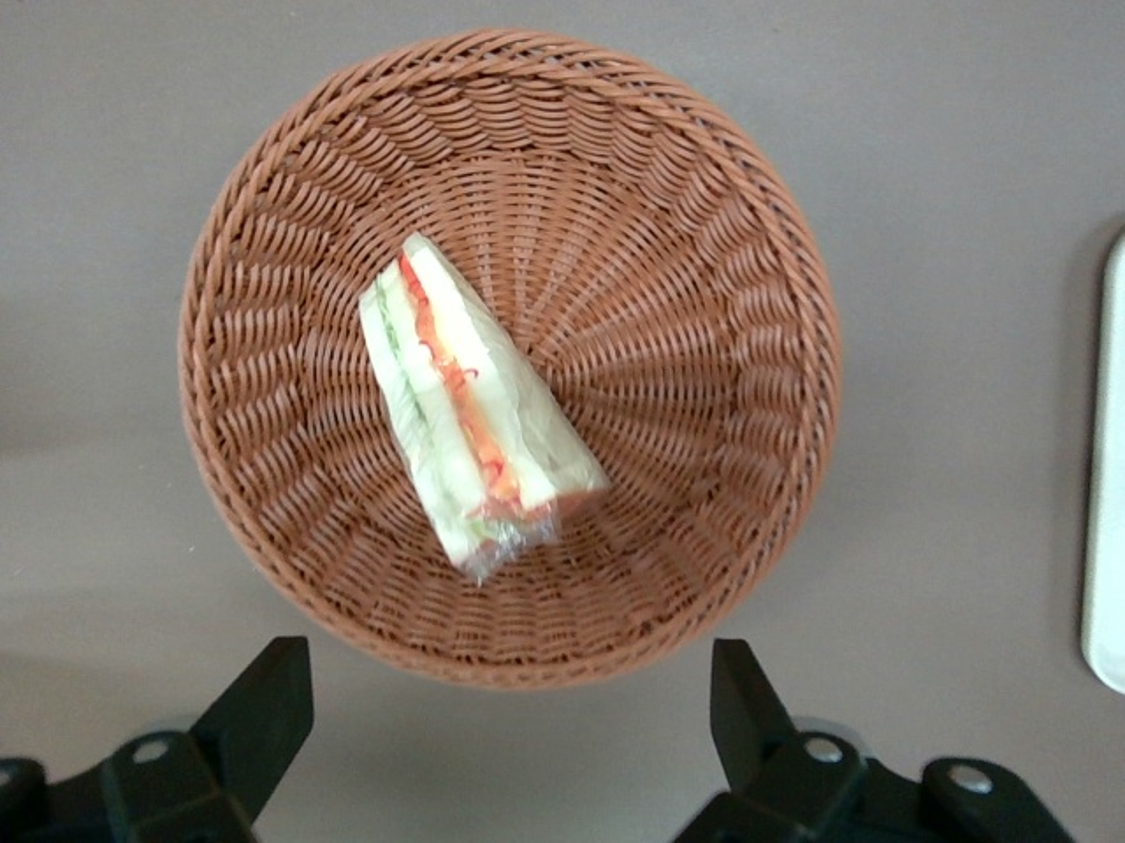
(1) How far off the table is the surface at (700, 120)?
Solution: Its height is 5.5 cm.
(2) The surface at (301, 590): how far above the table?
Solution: Its height is 5.3 cm.
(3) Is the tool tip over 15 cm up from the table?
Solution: yep
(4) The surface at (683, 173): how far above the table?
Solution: Its height is 3.8 cm.
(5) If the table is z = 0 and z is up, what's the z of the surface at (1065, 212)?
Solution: It's 0.0 cm up.
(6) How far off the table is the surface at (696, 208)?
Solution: Its height is 2.9 cm.
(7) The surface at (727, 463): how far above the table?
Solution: It's 2.0 cm up.
